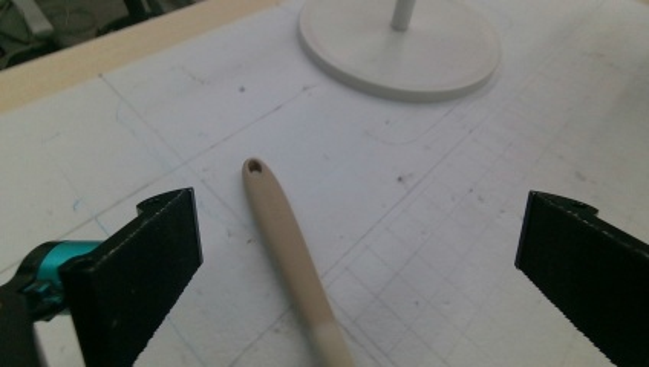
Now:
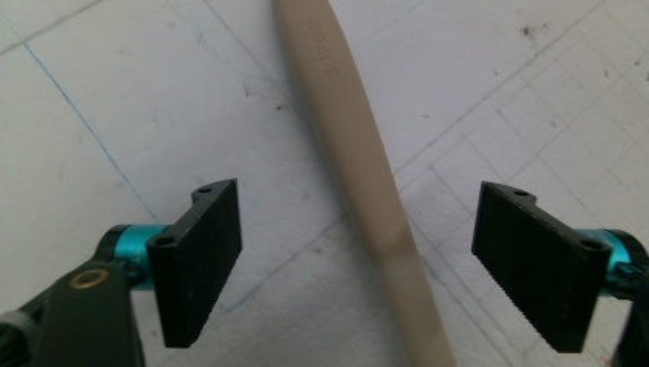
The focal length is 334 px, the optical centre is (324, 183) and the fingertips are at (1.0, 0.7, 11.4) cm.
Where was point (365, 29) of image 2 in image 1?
[300, 189]
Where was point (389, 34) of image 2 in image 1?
[316, 190]
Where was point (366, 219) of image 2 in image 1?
[304, 305]
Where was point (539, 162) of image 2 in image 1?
[417, 258]
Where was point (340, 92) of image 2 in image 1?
[285, 228]
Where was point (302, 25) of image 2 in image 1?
[261, 192]
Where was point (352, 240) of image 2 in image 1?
[298, 321]
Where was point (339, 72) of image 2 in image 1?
[284, 217]
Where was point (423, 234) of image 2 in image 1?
[344, 313]
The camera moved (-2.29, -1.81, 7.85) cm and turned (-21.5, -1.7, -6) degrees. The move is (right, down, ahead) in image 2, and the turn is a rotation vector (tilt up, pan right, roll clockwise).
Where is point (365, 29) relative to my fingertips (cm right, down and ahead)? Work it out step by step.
Match in image 1: (300, 189)
Lens distortion: small
With the camera's turn undone = (300, 189) rotated by (21.5, 1.7, 6) degrees = (315, 56)
Disparity in x = 315 - 365 = -50 px
Pixels from centre = 315 - 324 = -9 px
Depth = (focal length * move right - pixels from centre * move ahead) / disparity = (334 * (-2.29) - (-9) * 7.85) / (-50) = (-764.86 - (-70.65)) / (-50) = -694.21 / (-50) = 13.9 cm
Right of the camera = (x - centre x) * depth / focal length = (365 - 324) * 13.9 / 334 = 1.7 cm
Down from the camera = (y - centre y) * depth / focal length = (29 - 183) * 13.9 / 334 = -6.4 cm
From the fingertips = (right, down, depth) - fingertips = (1.7, -6.4, 13.9) - (1.0, 0.7, 11.4) = (0.7, -7.1, 2.5) cm
Between the fingers? no
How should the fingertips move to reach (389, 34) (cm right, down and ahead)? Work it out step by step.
Match in image 1: (316, 190)
Lens distortion: small
With the camera's turn undone = (316, 190) rotated by (21.5, 1.7, 6) degrees = (332, 59)
Disparity in x = 332 - 389 = -57 px
Pixels from centre = 332 - 324 = 8 px
Depth = (focal length * move right - pixels from centre * move ahead) / disparity = (334 * (-2.29) - 8 * 7.85) / (-57) = (-764.86 - 62.8) / (-57) = -827.66 / (-57) = 14.5 cm
Right of the camera = (x - centre x) * depth / focal length = (389 - 324) * 14.5 / 334 = 2.8 cm
Down from the camera = (y - centre y) * depth / focal length = (34 - 183) * 14.5 / 334 = -6.5 cm
From the fingertips = (right, down, depth) - fingertips = (2.8, -6.5, 14.5) - (1.0, 0.7, 11.4) = (1.8, -7.2, 3.1) cm
Between the fingers? no
